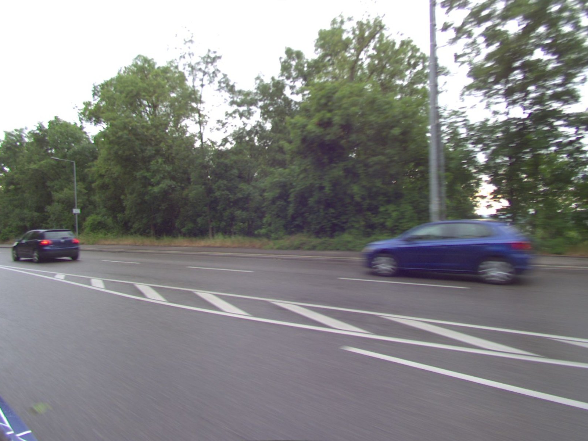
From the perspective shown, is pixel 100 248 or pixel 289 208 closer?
pixel 289 208

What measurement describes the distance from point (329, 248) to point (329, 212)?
184cm

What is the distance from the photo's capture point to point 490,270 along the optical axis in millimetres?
8213

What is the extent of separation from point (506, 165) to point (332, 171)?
7013 mm

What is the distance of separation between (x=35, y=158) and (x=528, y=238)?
47356 millimetres

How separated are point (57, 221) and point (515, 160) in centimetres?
4261

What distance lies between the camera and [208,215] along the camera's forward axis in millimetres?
27415

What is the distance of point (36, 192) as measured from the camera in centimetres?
4259

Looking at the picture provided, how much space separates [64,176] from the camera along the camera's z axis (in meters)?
44.7

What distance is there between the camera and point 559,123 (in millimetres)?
13951

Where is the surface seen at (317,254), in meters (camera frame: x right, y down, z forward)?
(0.98, 1.39, 15.26)

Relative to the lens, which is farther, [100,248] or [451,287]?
[100,248]

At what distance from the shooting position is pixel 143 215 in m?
32.0

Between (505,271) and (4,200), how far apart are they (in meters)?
64.8

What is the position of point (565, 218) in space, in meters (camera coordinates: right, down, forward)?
(9.61, -0.07, 13.23)

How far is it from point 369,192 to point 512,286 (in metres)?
9.41

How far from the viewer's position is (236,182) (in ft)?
76.0

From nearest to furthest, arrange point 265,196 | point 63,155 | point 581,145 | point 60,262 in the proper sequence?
point 581,145 < point 60,262 < point 265,196 < point 63,155

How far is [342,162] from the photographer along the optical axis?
66.3 ft

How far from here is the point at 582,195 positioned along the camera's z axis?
15563 mm

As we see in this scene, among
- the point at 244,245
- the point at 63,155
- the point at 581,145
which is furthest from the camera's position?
the point at 63,155

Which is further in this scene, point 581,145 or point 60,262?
point 60,262

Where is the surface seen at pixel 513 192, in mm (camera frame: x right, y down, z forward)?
(8305, -1015, 14076)
